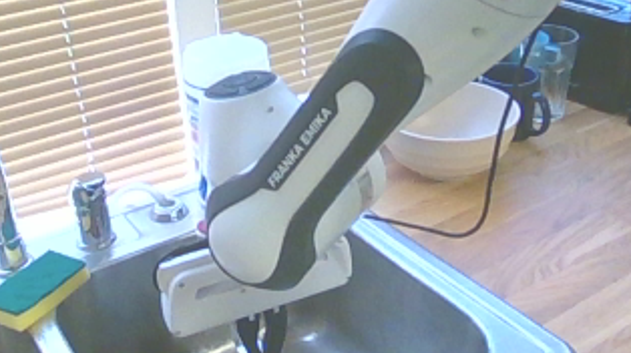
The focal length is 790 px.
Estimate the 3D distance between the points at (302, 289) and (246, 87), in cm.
24.7
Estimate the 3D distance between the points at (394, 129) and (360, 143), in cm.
2.6
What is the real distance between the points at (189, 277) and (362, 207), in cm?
19.5
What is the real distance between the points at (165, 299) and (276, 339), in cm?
14.5
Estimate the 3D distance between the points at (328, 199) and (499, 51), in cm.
15.8
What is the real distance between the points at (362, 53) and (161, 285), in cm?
36.8
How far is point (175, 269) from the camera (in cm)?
76.0
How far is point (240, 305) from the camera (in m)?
0.794
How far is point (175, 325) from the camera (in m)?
0.772
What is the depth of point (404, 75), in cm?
51.0
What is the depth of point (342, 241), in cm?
80.6
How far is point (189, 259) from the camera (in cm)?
76.8
